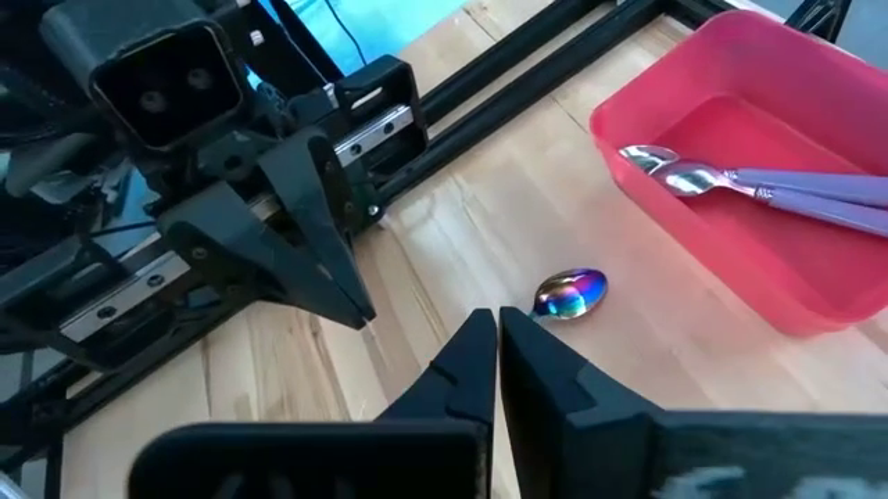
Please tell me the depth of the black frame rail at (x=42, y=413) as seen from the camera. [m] approximately 0.440 m
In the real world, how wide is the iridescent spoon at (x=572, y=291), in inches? approximately 1.3 in
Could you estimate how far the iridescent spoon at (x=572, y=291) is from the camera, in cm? approximately 30.9 cm
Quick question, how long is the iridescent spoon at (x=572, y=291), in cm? approximately 4.9 cm
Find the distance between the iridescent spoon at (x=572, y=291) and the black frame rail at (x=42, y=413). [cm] approximately 52.2 cm
